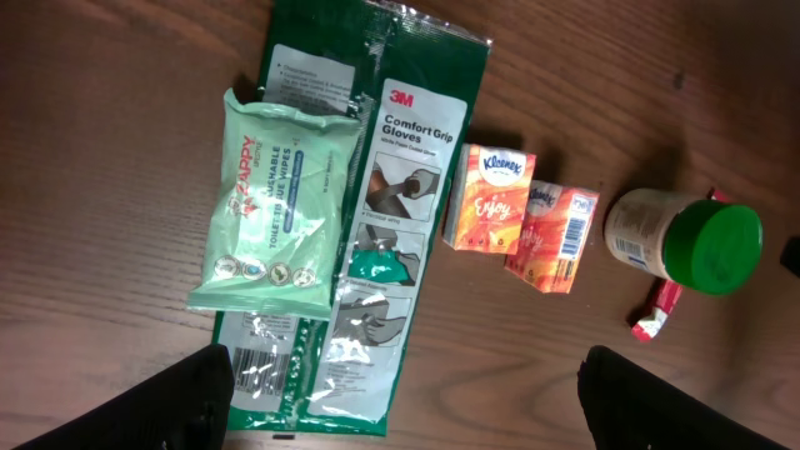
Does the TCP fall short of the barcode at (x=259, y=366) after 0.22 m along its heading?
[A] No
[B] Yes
A
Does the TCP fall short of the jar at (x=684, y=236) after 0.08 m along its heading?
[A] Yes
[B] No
A
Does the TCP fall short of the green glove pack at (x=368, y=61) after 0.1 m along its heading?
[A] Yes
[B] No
A
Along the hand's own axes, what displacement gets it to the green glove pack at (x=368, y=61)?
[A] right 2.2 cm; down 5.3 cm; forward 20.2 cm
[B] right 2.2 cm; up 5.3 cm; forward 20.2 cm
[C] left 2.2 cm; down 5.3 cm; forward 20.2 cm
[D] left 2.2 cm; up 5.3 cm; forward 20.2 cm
D
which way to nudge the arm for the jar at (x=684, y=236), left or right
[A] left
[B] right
B
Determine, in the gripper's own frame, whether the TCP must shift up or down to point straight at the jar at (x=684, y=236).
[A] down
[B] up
A
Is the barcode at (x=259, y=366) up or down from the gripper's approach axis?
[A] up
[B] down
B
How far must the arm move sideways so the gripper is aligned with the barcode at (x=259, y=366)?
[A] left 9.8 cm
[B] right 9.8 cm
A
